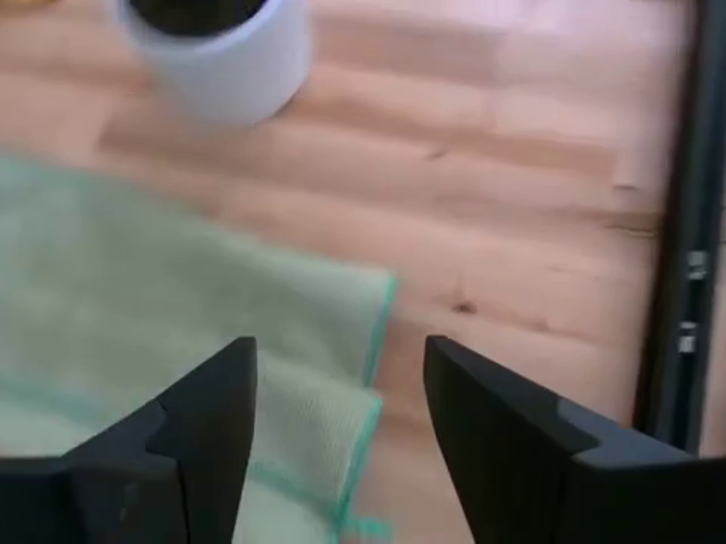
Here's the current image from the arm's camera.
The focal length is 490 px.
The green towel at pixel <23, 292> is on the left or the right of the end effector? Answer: Left.
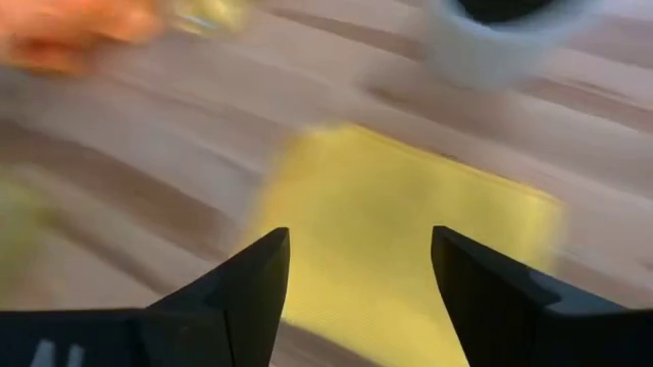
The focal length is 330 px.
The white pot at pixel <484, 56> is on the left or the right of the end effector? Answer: Right.
